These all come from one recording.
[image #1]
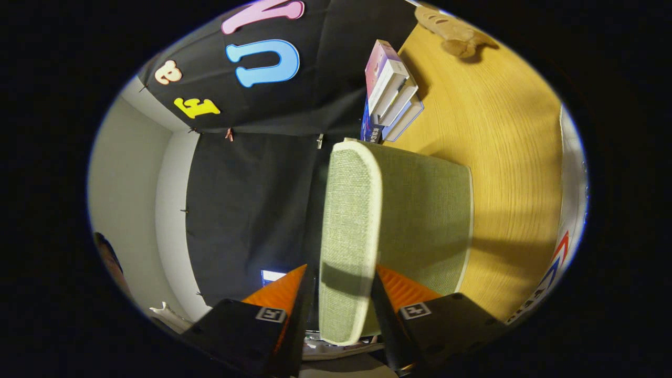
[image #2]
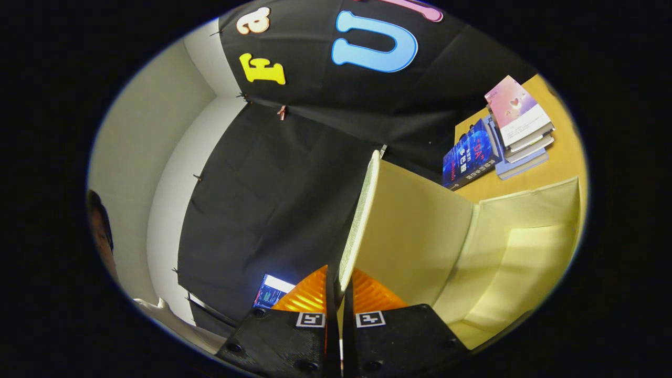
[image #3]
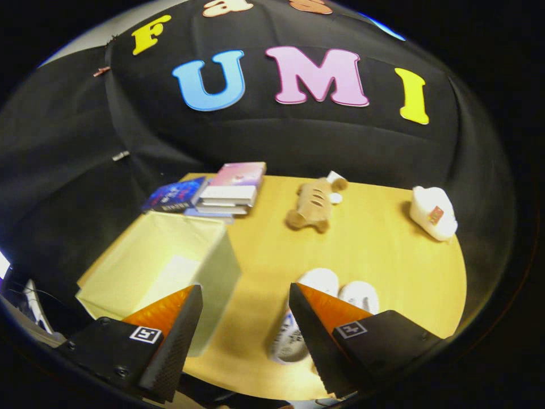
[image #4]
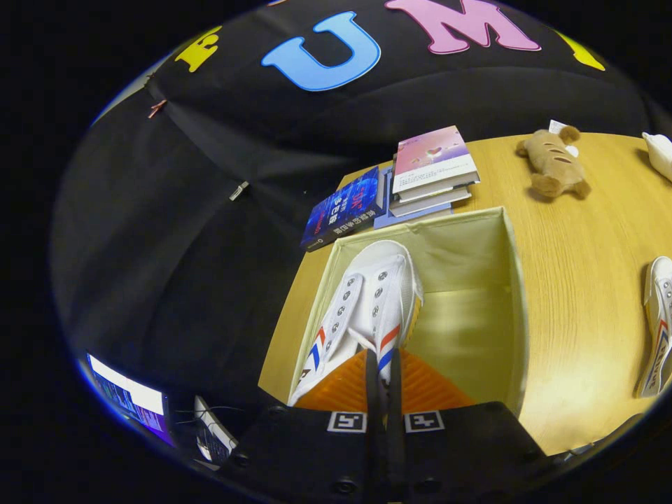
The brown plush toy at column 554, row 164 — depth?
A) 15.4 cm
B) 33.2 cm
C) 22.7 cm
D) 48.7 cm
C
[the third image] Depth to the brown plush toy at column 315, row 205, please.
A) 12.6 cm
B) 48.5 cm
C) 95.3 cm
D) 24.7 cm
B
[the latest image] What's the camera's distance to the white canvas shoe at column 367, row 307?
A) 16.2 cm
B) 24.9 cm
A
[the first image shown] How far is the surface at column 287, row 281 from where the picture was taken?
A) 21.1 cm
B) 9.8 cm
B
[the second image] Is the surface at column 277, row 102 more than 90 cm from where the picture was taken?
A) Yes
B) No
A
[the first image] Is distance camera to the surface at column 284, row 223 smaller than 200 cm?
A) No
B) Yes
B
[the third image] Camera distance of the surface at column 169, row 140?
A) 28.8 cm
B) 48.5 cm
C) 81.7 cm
C
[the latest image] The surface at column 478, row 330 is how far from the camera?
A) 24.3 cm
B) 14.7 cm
A
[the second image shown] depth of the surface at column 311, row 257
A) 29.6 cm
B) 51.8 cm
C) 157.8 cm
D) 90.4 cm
D
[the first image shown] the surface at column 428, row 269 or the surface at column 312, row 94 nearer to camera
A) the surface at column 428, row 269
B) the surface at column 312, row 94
A
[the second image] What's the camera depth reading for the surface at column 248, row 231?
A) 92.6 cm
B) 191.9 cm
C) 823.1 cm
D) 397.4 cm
A
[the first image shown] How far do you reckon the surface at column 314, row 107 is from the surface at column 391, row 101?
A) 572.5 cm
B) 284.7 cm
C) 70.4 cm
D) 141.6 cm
C
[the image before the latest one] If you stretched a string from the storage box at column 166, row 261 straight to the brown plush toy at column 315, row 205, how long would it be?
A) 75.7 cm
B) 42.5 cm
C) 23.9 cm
B
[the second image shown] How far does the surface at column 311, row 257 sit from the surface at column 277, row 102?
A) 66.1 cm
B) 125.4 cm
B
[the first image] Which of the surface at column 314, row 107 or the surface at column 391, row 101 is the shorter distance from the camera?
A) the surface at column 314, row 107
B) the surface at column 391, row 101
B
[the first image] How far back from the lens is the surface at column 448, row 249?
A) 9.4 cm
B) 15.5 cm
B
